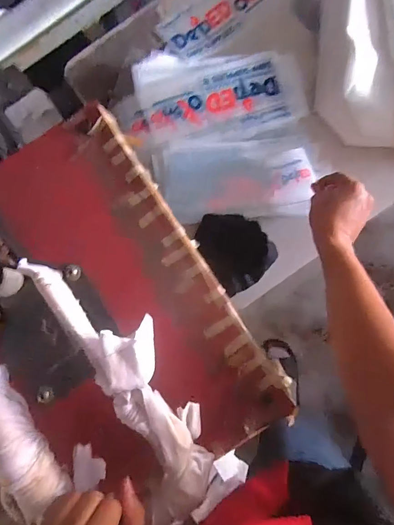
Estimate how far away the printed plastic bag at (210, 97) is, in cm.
60.9
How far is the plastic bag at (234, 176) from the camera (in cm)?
60.3
